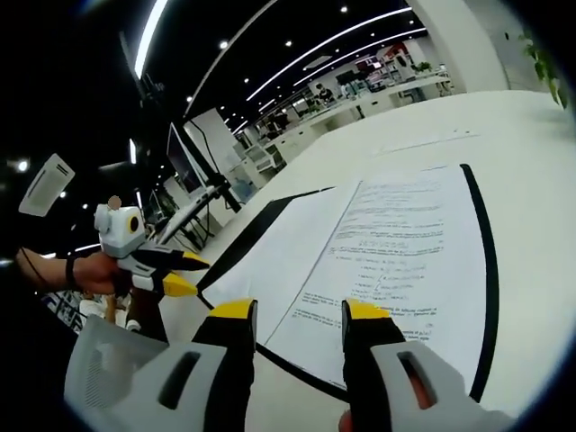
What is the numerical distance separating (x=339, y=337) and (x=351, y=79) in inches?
236.43

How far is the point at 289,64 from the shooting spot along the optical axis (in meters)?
3.87

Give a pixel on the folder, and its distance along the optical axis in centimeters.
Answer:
(256, 229), 43.2 centimeters

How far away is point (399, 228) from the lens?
0.631 feet

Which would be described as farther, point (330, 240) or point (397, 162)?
point (397, 162)

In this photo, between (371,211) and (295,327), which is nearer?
(295,327)

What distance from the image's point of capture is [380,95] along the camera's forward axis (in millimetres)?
1696

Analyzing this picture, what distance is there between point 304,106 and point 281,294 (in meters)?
5.82

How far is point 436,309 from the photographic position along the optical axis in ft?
0.34

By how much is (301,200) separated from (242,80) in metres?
5.15

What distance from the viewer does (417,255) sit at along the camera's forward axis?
0.15 metres

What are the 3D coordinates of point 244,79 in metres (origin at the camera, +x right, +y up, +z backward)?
(-1.317, 3.660, -3.833)

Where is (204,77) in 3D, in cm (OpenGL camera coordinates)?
(-169.9, 268.3, -253.2)

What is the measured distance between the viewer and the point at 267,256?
30.4 centimetres

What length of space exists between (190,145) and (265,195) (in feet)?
1.05

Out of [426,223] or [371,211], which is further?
[371,211]

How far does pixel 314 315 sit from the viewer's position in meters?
0.17

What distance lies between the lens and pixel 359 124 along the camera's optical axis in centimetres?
80.8
